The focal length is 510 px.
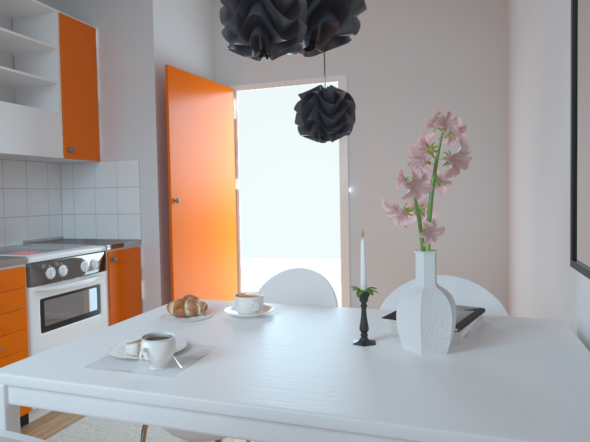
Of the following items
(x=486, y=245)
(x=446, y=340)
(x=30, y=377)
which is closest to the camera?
(x=30, y=377)

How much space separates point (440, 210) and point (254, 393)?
303 centimetres

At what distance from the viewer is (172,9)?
3639 mm

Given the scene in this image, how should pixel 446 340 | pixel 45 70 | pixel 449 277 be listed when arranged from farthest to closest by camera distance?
pixel 45 70, pixel 449 277, pixel 446 340

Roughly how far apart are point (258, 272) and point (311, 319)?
527 inches

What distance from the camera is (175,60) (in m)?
3.67

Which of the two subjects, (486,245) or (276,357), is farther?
(486,245)

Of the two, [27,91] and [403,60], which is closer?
[27,91]

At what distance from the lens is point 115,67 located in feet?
11.6

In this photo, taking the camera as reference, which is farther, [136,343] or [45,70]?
[45,70]

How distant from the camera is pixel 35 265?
8.64 feet

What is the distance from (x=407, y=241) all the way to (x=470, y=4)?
5.72 ft

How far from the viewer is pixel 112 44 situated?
11.6 ft

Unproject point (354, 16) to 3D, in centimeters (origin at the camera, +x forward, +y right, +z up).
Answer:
(124, 18, 48)

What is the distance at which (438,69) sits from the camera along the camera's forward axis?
369 centimetres

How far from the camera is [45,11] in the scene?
10.5 feet

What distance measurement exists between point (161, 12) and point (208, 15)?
0.74m

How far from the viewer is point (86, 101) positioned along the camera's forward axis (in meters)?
3.46

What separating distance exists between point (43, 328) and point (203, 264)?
129 cm

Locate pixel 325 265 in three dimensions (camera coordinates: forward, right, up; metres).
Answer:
(16.03, 1.45, -1.58)

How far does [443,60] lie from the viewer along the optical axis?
145 inches

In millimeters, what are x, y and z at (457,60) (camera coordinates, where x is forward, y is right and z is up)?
(3646, 1271, 1105)

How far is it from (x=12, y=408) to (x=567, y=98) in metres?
1.72
